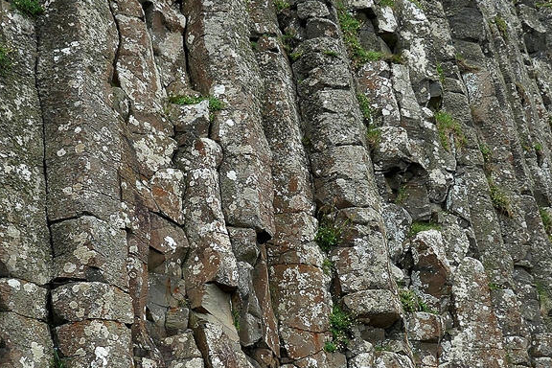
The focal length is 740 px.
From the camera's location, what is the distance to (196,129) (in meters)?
12.2

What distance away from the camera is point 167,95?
12457 millimetres

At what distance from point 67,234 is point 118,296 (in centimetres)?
104

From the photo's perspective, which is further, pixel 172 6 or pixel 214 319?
pixel 172 6

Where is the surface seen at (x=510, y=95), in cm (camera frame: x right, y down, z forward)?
(736, -278, 2380)

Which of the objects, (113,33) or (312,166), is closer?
(113,33)

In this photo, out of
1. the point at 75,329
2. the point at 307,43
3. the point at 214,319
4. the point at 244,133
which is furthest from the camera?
the point at 307,43

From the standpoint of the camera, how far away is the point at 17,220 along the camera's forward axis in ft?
29.6

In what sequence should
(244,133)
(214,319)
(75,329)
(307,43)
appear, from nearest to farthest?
(75,329)
(214,319)
(244,133)
(307,43)

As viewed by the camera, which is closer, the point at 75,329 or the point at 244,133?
the point at 75,329

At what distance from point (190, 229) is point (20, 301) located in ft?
10.5

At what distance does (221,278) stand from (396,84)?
814 cm

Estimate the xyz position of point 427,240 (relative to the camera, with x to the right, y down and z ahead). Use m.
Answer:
(3.12, 1.17, 15.39)

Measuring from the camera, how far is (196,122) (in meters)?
12.2

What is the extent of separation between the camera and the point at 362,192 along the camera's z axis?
1426cm

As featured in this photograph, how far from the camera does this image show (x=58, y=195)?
9.42 metres

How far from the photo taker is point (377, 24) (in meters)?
18.1

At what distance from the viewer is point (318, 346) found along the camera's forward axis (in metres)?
12.1

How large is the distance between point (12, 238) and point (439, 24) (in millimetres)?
15051

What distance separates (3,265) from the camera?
28.4 ft

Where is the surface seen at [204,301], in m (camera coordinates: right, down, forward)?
(-1.05, 1.72, 10.66)

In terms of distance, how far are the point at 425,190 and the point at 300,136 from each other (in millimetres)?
3383

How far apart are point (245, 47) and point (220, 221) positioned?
405cm
